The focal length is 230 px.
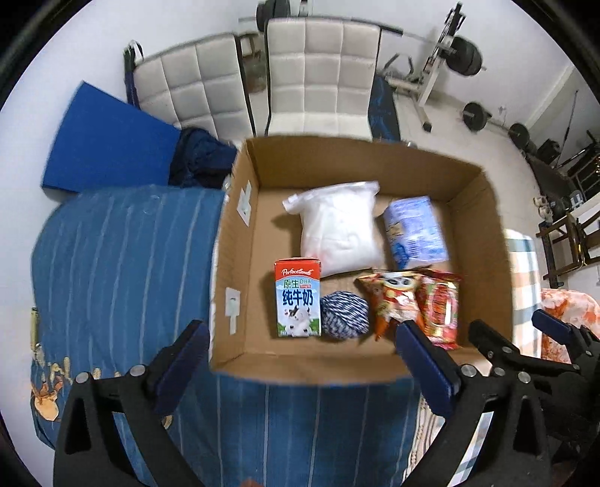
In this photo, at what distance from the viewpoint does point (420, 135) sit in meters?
1.456

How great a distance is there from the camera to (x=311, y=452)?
246 millimetres

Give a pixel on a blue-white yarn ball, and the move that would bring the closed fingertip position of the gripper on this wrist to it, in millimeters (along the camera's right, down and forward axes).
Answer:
(345, 315), offset (54, 35, 131)

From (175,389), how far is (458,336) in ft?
1.236

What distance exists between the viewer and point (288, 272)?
0.880 ft

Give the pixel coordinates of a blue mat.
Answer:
(109,150)

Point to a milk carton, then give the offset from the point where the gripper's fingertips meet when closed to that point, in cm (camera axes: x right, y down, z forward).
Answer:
(298,300), offset (-0.1, 1.7, 13.8)

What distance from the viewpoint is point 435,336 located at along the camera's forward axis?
0.253 meters

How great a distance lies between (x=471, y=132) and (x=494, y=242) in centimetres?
227.7

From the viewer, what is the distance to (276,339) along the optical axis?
0.301 metres

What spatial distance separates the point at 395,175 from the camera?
31.7 centimetres

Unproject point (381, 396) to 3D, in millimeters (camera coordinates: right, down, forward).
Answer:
(116, 200, 268)

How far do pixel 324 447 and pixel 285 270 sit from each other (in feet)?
0.880

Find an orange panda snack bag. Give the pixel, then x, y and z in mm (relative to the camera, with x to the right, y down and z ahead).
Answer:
[390, 296], at (112, 50, 268)

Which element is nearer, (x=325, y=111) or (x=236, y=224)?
(x=236, y=224)

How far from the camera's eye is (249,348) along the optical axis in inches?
11.61

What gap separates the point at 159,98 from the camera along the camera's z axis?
616 mm

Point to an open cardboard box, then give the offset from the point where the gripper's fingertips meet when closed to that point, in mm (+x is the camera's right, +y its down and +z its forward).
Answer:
(495,262), offset (267, -26, 99)

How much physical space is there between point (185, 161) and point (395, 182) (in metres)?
0.715

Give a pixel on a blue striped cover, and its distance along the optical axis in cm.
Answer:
(113,270), 34.6 cm

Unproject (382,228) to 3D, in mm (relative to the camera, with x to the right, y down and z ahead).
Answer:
(126, -43, 336)

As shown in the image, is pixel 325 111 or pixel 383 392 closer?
pixel 383 392

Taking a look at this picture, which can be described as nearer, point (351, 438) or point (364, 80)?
point (351, 438)
